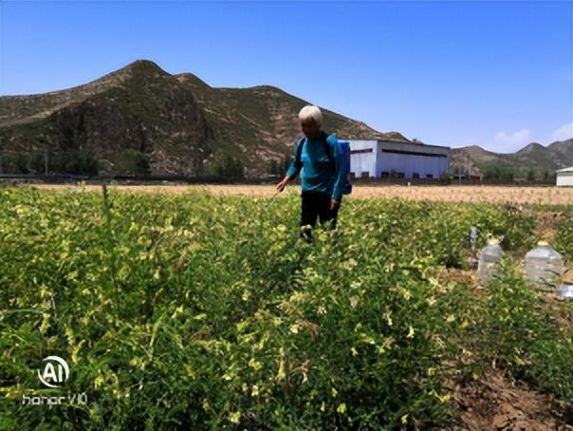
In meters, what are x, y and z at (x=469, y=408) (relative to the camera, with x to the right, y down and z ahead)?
(1.09, 1.15, 3.15)

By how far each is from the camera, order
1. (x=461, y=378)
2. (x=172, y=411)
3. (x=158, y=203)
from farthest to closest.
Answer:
(x=158, y=203), (x=461, y=378), (x=172, y=411)

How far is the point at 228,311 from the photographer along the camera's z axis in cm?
289

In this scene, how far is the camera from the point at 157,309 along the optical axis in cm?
257

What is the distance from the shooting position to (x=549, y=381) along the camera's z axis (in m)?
3.25

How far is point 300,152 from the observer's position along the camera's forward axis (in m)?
5.58

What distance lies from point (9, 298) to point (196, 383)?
4.37 feet

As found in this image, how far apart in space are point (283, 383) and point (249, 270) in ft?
2.98

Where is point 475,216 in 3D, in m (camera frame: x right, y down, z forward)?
(3.34, 0.03, 9.33)

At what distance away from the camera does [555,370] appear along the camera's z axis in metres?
3.24

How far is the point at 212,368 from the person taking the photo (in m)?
2.26

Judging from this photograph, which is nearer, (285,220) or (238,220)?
(238,220)

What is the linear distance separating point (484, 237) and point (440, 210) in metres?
3.37

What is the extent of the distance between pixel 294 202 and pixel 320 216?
3.26ft

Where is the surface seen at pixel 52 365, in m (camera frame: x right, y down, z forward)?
(-1.00, 0.64, 2.25)

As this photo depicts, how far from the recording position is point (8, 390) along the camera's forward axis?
211 centimetres

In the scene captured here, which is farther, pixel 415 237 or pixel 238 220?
pixel 415 237

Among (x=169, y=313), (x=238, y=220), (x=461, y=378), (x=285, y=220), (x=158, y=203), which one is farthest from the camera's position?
(x=158, y=203)

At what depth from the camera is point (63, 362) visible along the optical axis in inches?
89.1

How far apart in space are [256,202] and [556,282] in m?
4.20

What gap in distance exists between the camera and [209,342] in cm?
238

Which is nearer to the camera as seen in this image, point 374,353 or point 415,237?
point 374,353

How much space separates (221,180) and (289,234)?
6291cm
